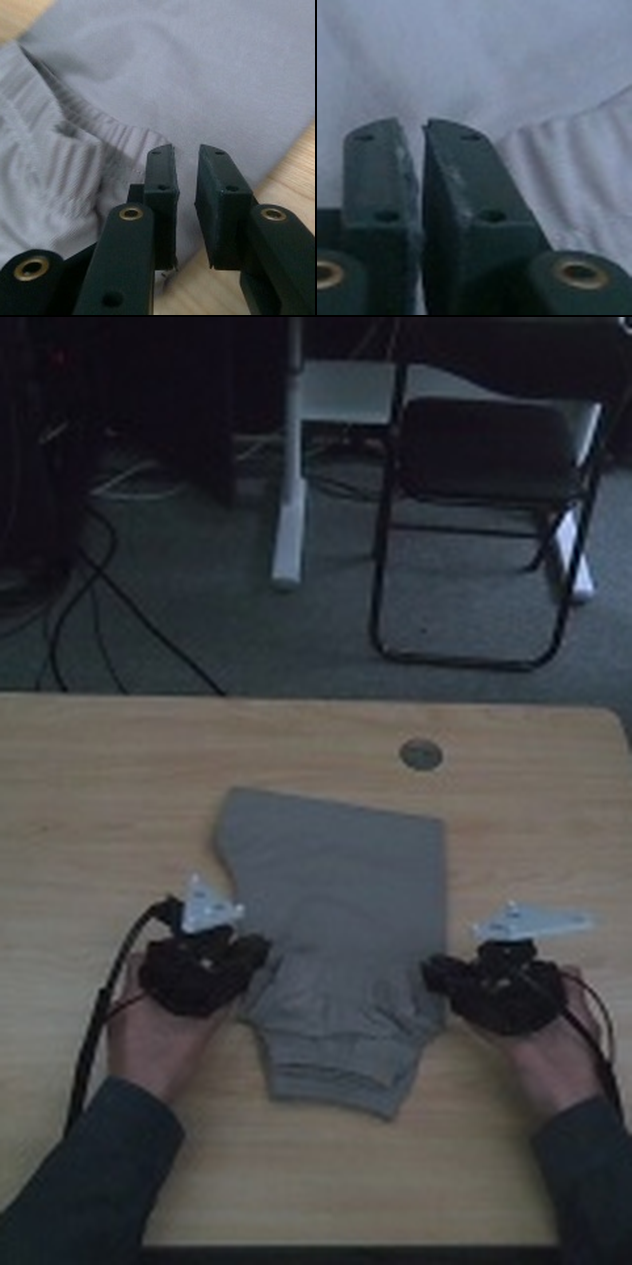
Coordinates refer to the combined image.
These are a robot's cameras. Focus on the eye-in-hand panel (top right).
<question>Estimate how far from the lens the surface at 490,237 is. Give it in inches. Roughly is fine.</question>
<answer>It's about 3 in away.</answer>
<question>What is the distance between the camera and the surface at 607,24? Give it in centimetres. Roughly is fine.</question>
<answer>Roughly 21 cm from the viewpoint.</answer>
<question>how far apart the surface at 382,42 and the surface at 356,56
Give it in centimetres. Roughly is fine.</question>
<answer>It comes to 1 cm.</answer>
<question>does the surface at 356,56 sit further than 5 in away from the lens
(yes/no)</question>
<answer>Yes.</answer>
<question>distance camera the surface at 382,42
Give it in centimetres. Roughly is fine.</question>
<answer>About 18 cm.</answer>
